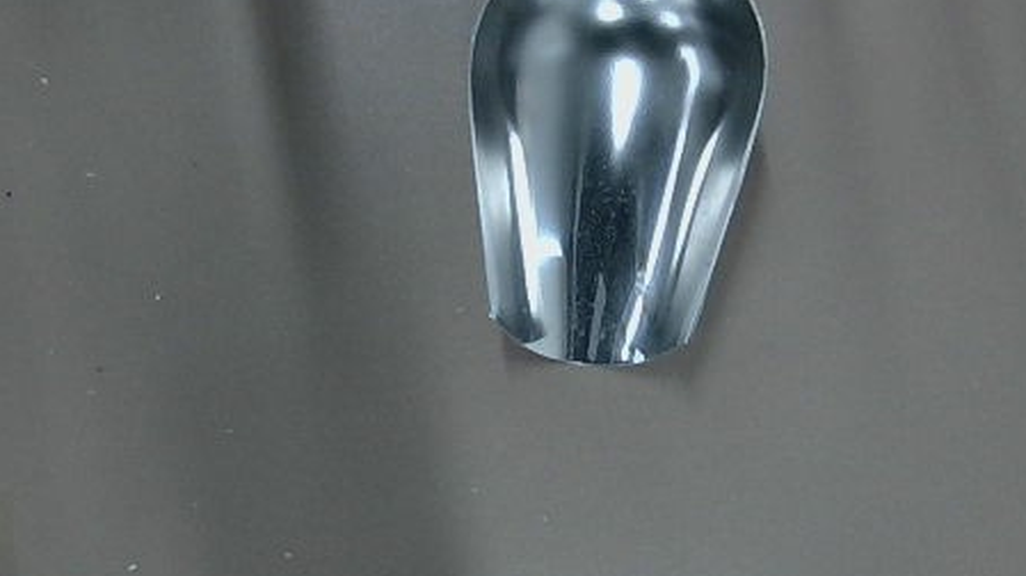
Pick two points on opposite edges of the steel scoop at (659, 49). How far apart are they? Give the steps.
Actual span: about 9.6 cm
Edge pixels: (471, 49), (764, 49)
Apparent span = 764 - 471 = 293 px
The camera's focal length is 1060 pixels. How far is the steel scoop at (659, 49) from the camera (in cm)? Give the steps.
Distance = focal length * actual span / apparent span = 1060 * 9.6 / 293 = 34.7 cm
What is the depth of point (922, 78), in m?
0.382
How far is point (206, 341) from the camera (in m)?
0.383
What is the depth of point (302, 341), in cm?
38.2
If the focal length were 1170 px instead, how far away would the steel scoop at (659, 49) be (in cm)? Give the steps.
Distance = focal length * actual span / apparent span = 1170 * 9.6 / 293 = 38.3 cm
